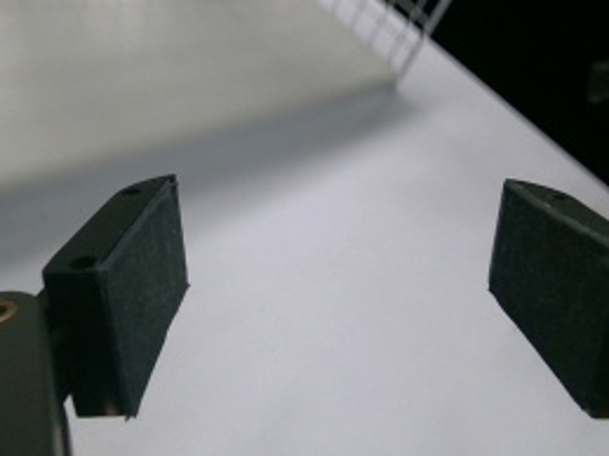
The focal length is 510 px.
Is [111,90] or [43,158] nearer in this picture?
[43,158]

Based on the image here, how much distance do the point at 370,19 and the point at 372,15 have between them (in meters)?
0.017

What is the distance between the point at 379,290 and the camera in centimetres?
29.7

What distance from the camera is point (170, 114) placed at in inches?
12.22

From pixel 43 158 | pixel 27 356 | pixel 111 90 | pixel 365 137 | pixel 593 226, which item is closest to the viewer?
pixel 27 356

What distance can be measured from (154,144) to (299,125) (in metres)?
0.117

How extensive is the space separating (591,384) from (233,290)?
19.6 centimetres

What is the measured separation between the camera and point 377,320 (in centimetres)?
28.2

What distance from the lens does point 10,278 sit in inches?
8.55

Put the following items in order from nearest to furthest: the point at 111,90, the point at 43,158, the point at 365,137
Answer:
the point at 43,158, the point at 111,90, the point at 365,137

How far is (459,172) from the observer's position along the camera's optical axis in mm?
417

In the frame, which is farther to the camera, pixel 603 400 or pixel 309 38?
pixel 309 38

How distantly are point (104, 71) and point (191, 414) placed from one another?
8.29 inches

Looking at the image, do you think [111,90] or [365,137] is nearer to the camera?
[111,90]

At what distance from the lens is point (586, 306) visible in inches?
3.19

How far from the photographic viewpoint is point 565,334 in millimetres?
86

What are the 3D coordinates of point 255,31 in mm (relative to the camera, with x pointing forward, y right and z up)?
(411, -40, 159)

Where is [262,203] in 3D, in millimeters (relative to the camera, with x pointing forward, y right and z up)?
(305, -25, 15)

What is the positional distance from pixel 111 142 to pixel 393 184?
0.635ft

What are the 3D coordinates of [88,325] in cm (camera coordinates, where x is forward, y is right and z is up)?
(7.5, -3.2, -1.4)

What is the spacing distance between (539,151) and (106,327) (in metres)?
0.517

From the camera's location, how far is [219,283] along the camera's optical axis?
258 mm

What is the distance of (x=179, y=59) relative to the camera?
0.347 m
